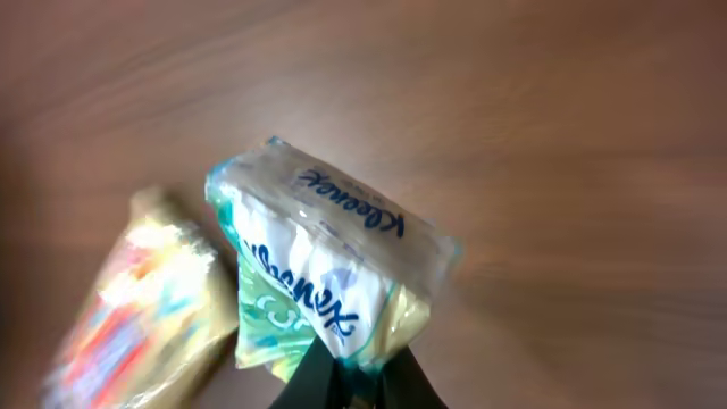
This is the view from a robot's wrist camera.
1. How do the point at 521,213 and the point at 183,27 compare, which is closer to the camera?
the point at 521,213
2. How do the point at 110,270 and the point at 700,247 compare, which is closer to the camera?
the point at 700,247
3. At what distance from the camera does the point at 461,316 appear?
18.1 cm
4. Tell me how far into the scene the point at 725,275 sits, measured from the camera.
13.8 cm
